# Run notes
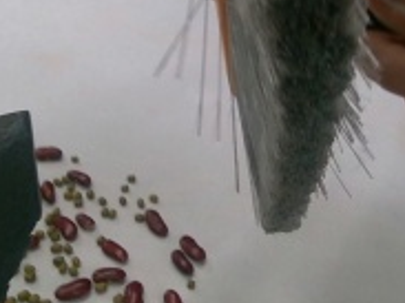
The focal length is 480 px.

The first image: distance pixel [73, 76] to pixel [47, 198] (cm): 13.7
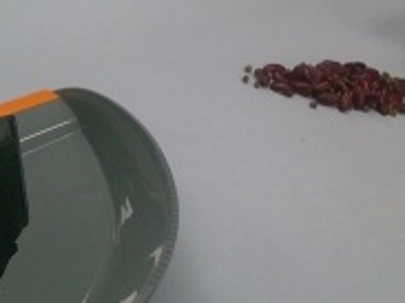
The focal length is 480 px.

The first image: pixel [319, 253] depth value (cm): 27.0
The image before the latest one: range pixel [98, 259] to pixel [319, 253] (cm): 12.1
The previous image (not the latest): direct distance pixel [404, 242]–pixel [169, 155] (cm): 15.4
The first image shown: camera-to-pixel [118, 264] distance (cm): 23.7
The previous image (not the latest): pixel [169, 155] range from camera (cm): 31.2
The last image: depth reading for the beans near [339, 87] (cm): 33.0
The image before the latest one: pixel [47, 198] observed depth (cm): 25.7
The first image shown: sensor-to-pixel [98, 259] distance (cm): 23.7
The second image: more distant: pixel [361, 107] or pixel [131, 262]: pixel [361, 107]
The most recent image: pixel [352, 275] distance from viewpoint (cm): 21.5
